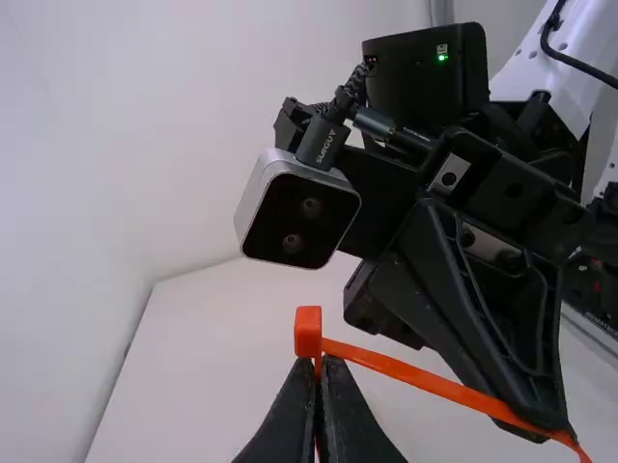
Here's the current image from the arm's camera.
(1) Length of the straight line joining the point at (338, 99) and the point at (169, 364)? In cm, please. Tell me briefly.
Solution: From the point at (338, 99) to the point at (169, 364) it is 61.6 cm.
(2) Length of the straight line joining the point at (533, 173) and the point at (140, 52)? In cm, please. Tell me briefly.
Solution: From the point at (533, 173) to the point at (140, 52) it is 79.0 cm.
(3) Length of the straight line joining the point at (134, 445) and the point at (258, 391)? In cm, please. Tell me briefly.
Solution: From the point at (134, 445) to the point at (258, 391) it is 17.4 cm.
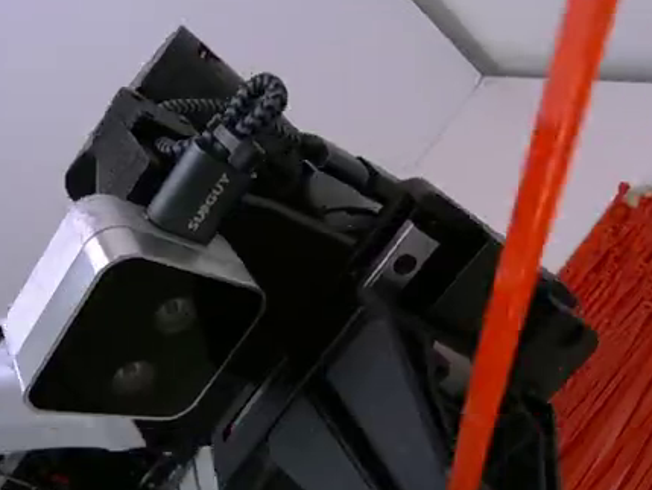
(4) Length of the straight line joining the point at (23, 346) and the point at (333, 125)? In cm, please. Tell me briefly.
Solution: From the point at (23, 346) to the point at (333, 125) it is 77.5 cm.
(5) Length of the straight line joining the point at (360, 166) and the point at (125, 271)? In cm, please. Tell me briefly.
Solution: From the point at (360, 166) to the point at (125, 271) it is 10.5 cm.
(6) Length of the straight line joining the point at (300, 69) and the point at (347, 361)? In cm, please. Tell me briefly.
Solution: From the point at (300, 69) to the point at (347, 361) it is 74.8 cm.
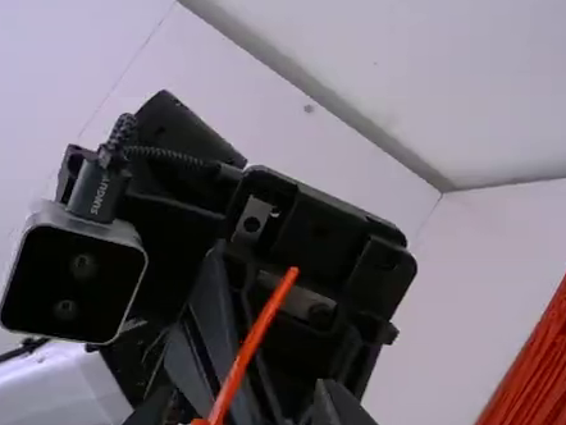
(7) Length of the straight line joining the point at (391, 142) and the point at (249, 421)? In cm, please. Tell me briefly.
Solution: From the point at (391, 142) to the point at (249, 421) it is 88.9 cm.
(8) Length of the straight line joining the point at (115, 327) and the point at (387, 218)? In cm, please. Tell me briefly.
Solution: From the point at (115, 327) to the point at (387, 218) it is 81.1 cm.
(9) Length of the straight line joining the point at (30, 327) and the point at (384, 188)? In cm, please. Tell me briefly.
Solution: From the point at (30, 327) to the point at (384, 188) it is 83.5 cm.
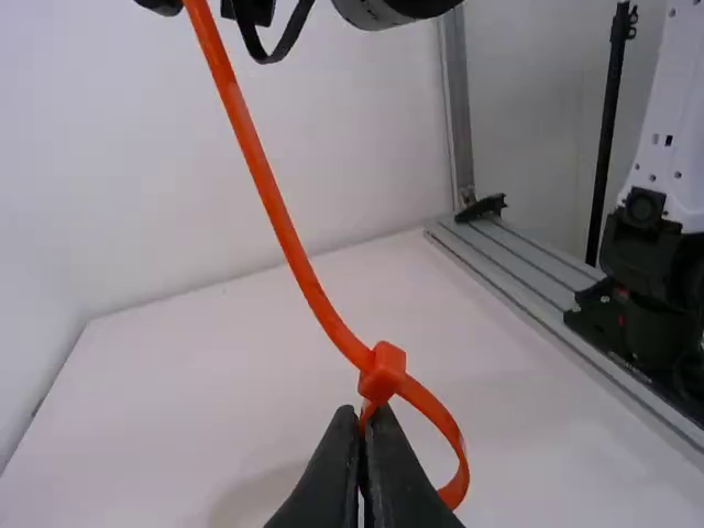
(10) Length of the straight line joining the point at (466, 56) and the point at (217, 271)? In cm, please. Tell me briefly.
Solution: From the point at (466, 56) to the point at (217, 271) it is 63.2 cm.
(11) Length of the straight line joining the point at (52, 421) and the point at (168, 131)? In cm, please. Tell me briefly.
Solution: From the point at (52, 421) to the point at (168, 131) it is 47.6 cm.
(12) Length of the straight line joining the point at (553, 266) and the point at (22, 112)? In cm, please. Tell me briefly.
Solution: From the point at (553, 266) to the point at (22, 112) it is 84.0 cm.
